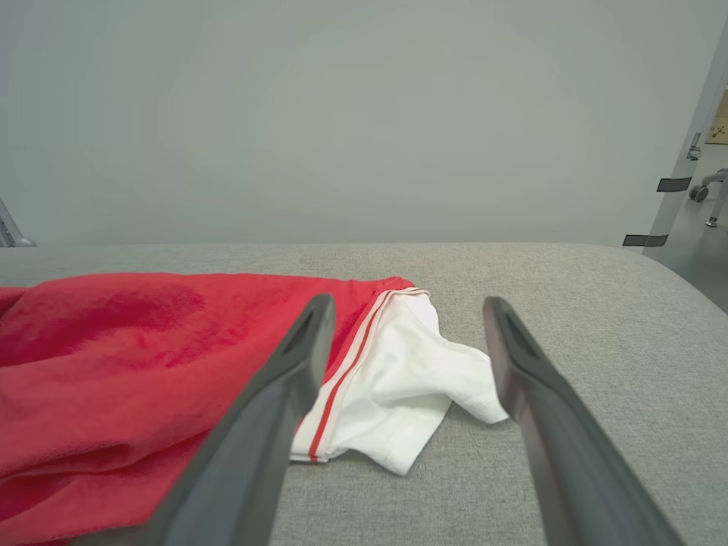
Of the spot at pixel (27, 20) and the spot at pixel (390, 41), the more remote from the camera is the spot at pixel (27, 20).
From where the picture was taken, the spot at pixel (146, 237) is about 28.6 inches away.
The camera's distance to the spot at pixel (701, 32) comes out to 15.7 inches.
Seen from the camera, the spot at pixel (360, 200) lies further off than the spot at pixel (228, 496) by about 21.6 inches.
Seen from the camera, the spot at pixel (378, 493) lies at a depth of 7.2 inches.
